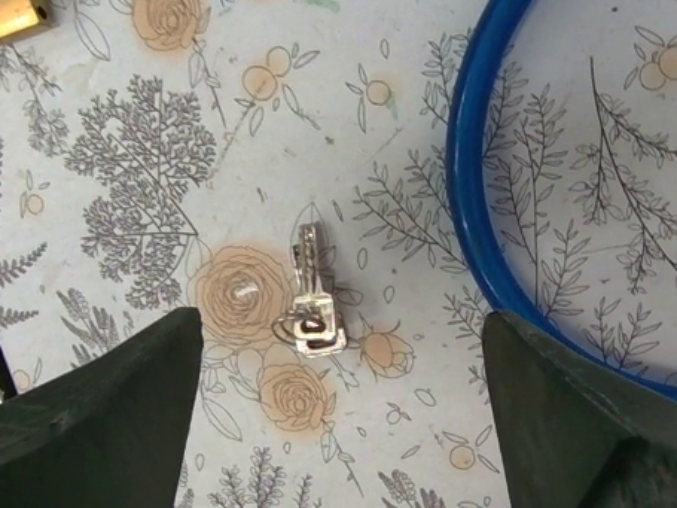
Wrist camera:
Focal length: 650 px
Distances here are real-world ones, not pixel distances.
| measured distance pixel (467,213) to pixel (15,493) | 6.5 in |
| distance from camera to pixel (467,213) | 8.2 in |
| lens-to-pixel (375,209) distance | 8.8 in |
| estimated 3D distance, pixel (350,264) to pixel (531,477) | 5.0 in |
| pixel (188,197) vs pixel (15,493) nearer | pixel (15,493) |
| camera-to-pixel (350,264) distance | 9.0 in |
| pixel (531,477) z distance from camera | 4.4 in |
